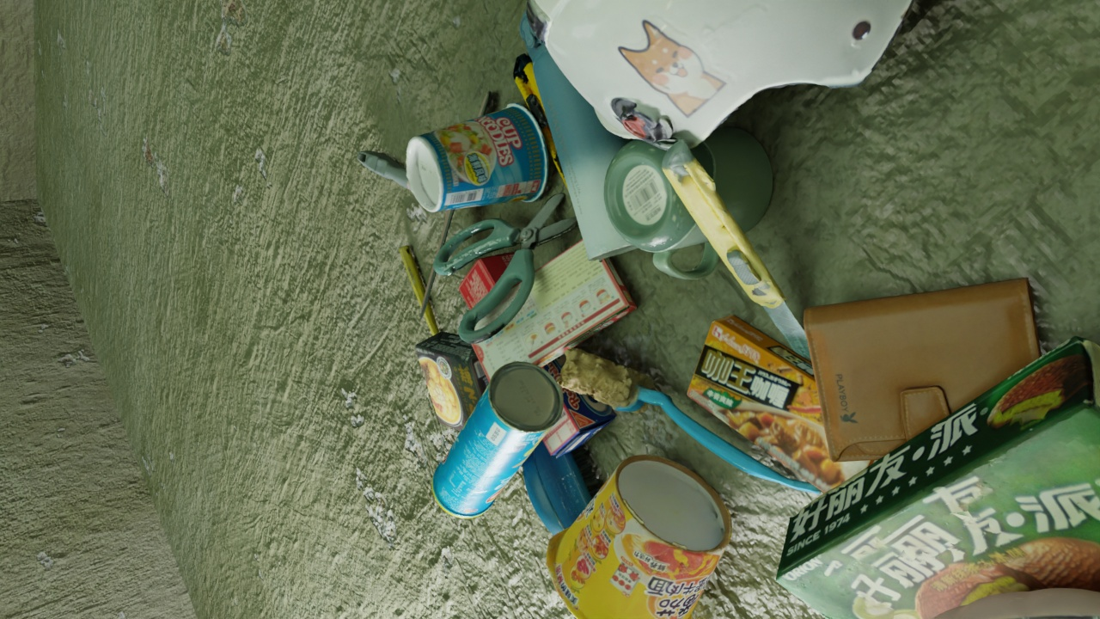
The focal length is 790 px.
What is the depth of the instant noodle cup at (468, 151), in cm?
74.8
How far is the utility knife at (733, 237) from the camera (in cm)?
53.8
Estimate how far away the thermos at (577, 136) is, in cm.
66.7
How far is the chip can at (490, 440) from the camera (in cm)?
76.0
